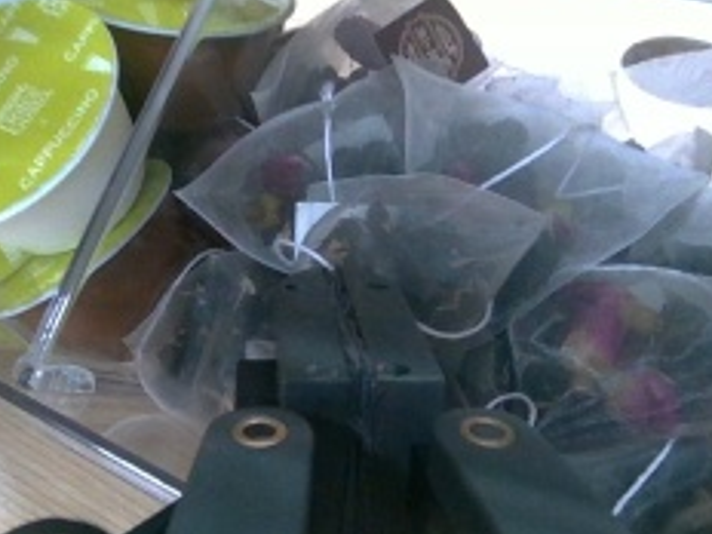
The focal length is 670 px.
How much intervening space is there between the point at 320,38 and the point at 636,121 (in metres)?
0.068

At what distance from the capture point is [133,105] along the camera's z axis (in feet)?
0.411

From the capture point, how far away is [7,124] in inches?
4.54

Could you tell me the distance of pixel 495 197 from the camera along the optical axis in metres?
0.125

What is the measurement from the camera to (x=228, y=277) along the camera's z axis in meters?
0.136

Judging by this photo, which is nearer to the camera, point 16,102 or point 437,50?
point 16,102

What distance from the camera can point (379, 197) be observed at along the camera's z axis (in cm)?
10.8

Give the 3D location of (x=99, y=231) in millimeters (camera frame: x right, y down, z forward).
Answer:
(-44, -6, 109)

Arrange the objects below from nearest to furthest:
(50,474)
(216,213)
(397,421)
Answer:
1. (397,421)
2. (216,213)
3. (50,474)

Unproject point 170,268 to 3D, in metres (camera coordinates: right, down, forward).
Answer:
(-0.039, 0.000, 0.136)

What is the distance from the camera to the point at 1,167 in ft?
0.366

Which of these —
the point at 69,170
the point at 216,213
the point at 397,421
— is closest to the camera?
the point at 397,421

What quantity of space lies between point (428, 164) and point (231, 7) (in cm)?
5.2

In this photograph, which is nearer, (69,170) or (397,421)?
(397,421)

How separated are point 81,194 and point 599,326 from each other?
0.309ft

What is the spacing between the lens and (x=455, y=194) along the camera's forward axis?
0.125m

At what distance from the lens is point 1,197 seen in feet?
0.356

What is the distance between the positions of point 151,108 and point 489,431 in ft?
0.257

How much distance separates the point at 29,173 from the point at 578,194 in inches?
3.87

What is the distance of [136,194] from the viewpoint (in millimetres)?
129

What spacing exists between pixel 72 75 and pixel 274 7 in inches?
1.90

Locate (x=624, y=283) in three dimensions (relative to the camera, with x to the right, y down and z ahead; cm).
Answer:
(4.7, 0.3, 12.3)
